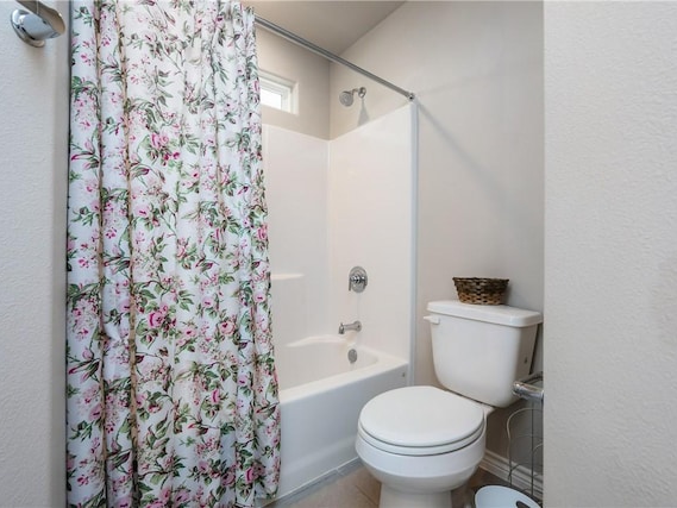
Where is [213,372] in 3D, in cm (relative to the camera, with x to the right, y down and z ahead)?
(-47, 45, 124)

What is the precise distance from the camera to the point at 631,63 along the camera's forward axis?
1.37 ft

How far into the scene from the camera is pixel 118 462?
1.05 m

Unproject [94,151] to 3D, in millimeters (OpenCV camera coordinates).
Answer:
(-735, -309, 994)

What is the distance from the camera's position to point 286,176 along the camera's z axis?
2230 mm

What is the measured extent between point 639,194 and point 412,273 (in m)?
1.48

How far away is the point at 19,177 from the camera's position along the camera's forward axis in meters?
0.70

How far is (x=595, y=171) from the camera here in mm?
446

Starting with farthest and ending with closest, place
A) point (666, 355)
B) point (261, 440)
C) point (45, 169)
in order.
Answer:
1. point (261, 440)
2. point (45, 169)
3. point (666, 355)

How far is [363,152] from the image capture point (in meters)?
2.17

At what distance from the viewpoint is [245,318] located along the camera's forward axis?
4.35ft

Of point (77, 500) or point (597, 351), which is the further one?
point (77, 500)

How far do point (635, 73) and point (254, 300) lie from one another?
1256 mm

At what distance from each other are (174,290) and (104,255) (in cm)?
24

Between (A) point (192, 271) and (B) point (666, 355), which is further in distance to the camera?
(A) point (192, 271)

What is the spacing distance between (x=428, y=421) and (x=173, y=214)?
3.69 feet

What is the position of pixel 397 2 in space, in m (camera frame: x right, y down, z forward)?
(0.36, -1.52, 1.99)

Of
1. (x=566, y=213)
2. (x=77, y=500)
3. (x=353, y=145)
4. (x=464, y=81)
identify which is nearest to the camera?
(x=566, y=213)

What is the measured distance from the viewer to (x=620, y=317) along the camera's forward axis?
1.38 feet

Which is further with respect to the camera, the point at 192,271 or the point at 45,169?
the point at 192,271

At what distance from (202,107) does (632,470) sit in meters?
1.49

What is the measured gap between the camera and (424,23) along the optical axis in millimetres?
1884

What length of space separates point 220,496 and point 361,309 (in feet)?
3.99
